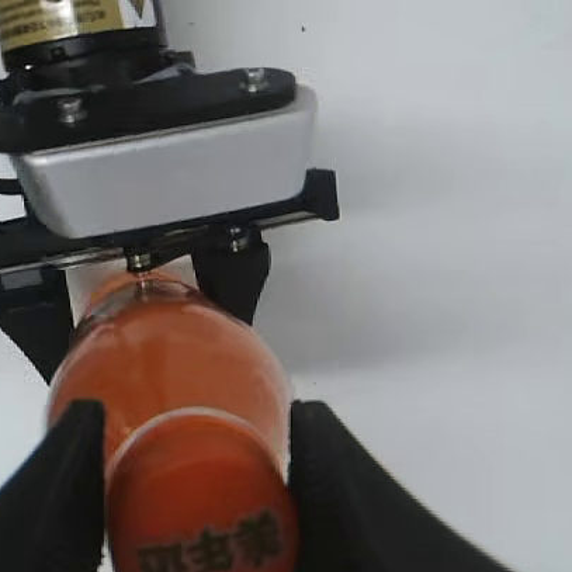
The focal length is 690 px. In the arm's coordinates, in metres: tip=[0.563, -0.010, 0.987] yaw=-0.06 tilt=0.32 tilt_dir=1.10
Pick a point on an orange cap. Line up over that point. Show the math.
Orange cap: pixel (203, 541)
Going straight down, the gripper lands at: (200, 457)
Gap right in the picture ≈ -0.003 m
Gap up in the picture ≈ -0.006 m
Picture right, in the arm's axes = (cos(yaw), sin(yaw)) = (cos(-0.06), sin(-0.06)) = (0.998, -0.060)
Picture up, in the arm's axes = (-sin(yaw), cos(yaw)) = (0.060, 0.998)
Move = gap right × picture right + gap up × picture up = -0.003 × (0.998, -0.060) + (-0.006) × (0.060, 0.998) = (-0.003, -0.006) m
Goal = tip + move = (0.563, -0.010) + (-0.003, -0.006) = (0.560, -0.016) m
Distance to move = √((-0.003)² + (-0.006)²) = 0.007 m
Lined up before moving (within 0.02 m)? 0.007 < 0.02, so yes
